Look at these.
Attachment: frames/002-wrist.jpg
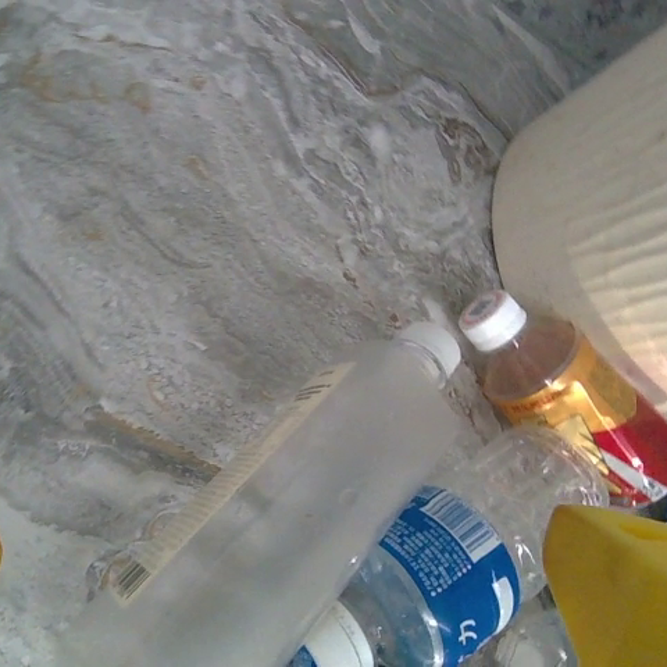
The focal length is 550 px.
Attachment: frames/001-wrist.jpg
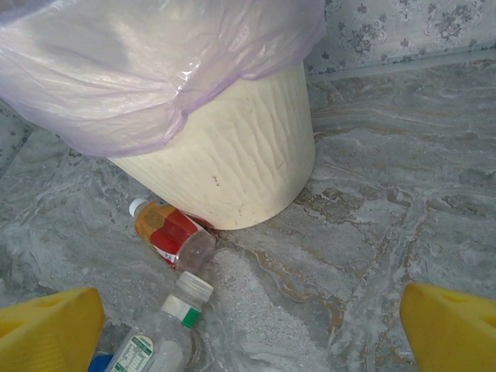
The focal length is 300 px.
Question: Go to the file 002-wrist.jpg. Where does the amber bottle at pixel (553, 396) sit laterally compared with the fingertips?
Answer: 14.2 cm right

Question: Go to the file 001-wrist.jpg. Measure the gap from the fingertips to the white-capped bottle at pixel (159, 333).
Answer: approx. 24.8 cm

